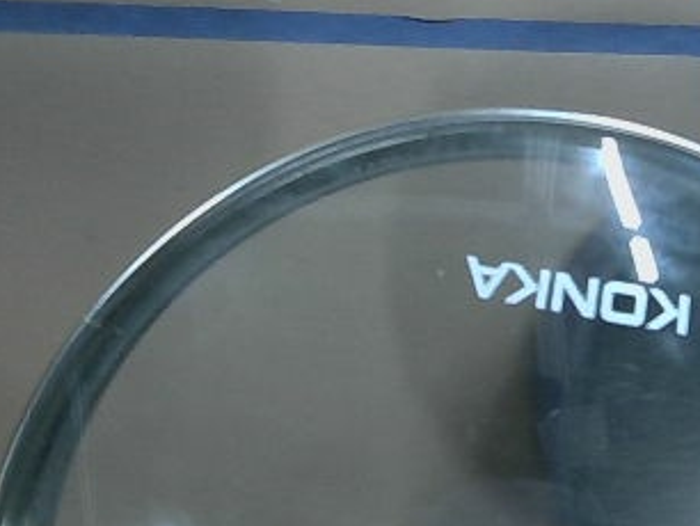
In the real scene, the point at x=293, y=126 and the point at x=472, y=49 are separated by 6 centimeters, point to point.
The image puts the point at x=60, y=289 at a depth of 35 centimeters.
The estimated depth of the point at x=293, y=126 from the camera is 34 centimeters.
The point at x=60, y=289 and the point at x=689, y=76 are 21 centimeters apart.
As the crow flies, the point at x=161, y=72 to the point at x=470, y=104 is 10 centimeters.
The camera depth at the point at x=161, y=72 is 34 centimeters.
